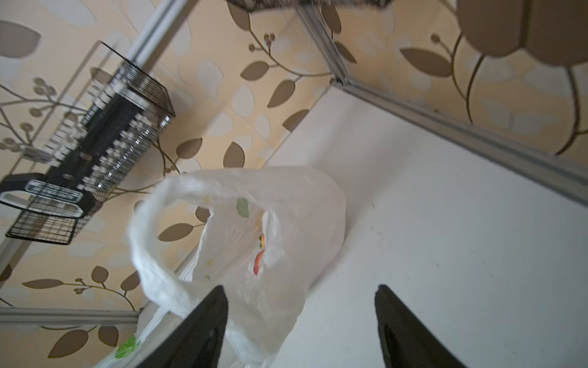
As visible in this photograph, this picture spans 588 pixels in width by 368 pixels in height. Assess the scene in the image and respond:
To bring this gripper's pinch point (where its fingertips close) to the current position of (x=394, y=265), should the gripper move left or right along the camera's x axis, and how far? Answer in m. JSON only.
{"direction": "right", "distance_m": 0.157}

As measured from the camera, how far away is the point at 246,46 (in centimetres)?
54.0

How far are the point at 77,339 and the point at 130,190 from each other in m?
0.56

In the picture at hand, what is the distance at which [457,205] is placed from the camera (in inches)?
12.62

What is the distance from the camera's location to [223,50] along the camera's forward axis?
1.720ft

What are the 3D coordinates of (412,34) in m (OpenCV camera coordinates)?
(0.192, -0.234, 0.356)

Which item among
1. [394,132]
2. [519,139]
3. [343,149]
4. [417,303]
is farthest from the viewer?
[343,149]

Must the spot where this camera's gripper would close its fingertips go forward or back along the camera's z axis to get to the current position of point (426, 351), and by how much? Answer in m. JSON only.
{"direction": "back", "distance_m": 0.038}

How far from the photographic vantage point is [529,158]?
31.6cm

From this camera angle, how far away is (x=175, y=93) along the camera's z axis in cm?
52.7

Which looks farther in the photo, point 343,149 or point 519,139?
point 343,149

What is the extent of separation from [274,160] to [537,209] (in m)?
0.58

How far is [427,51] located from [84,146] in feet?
2.06

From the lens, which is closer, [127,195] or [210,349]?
[210,349]

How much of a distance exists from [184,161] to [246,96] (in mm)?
266

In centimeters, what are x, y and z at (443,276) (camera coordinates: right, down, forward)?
(20.6, 13.1, 29.6)

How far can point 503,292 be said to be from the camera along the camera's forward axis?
255 mm

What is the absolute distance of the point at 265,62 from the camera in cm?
57.9

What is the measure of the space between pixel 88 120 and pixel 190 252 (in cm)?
57.6

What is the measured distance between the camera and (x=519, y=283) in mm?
249

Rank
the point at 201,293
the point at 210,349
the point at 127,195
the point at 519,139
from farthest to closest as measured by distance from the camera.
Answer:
the point at 127,195
the point at 519,139
the point at 201,293
the point at 210,349

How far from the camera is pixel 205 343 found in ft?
0.26

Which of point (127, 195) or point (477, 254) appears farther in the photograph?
point (127, 195)

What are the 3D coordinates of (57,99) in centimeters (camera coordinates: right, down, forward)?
(-52.1, -16.0, 44.2)

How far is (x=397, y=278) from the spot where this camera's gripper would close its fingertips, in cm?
30.0

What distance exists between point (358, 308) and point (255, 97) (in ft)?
1.84

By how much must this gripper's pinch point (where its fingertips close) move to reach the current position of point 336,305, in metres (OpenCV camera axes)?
(0.065, 0.163, 0.278)
